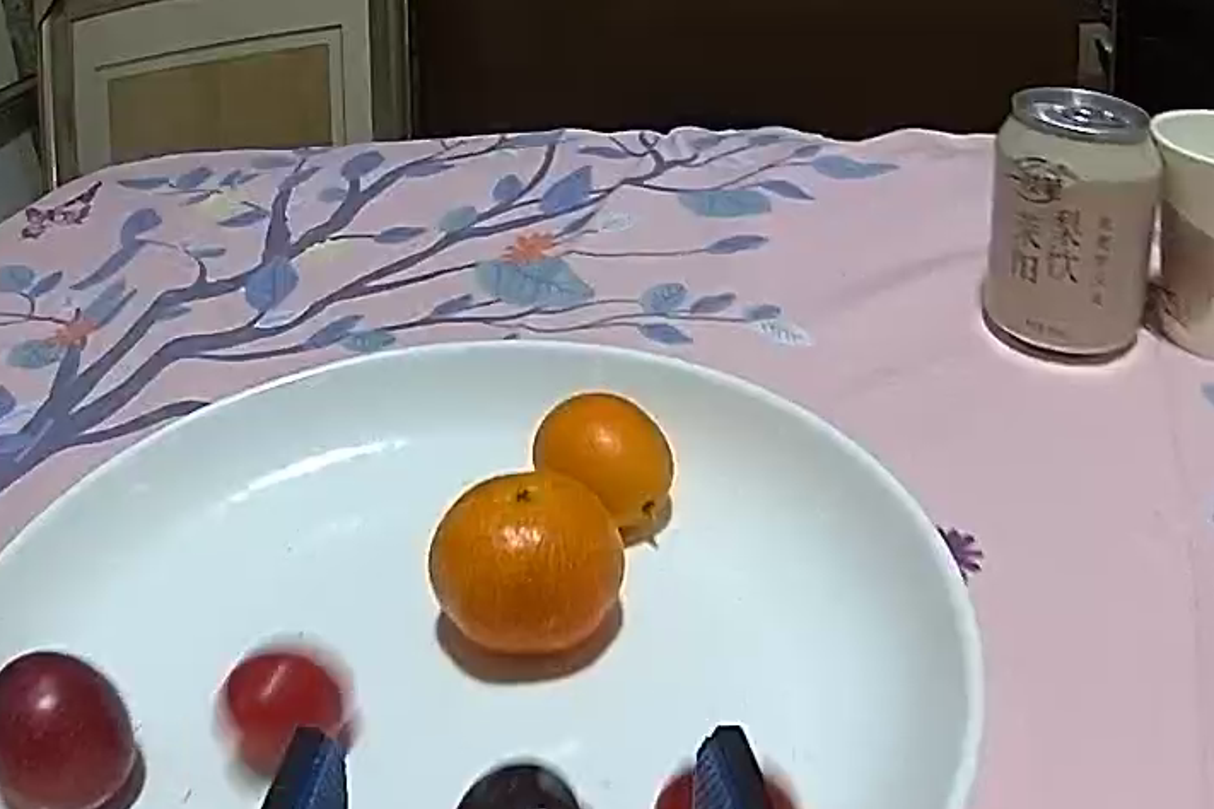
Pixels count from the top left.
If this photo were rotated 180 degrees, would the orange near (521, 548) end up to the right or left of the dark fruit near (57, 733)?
Left
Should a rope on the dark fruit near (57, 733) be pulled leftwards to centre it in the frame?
No
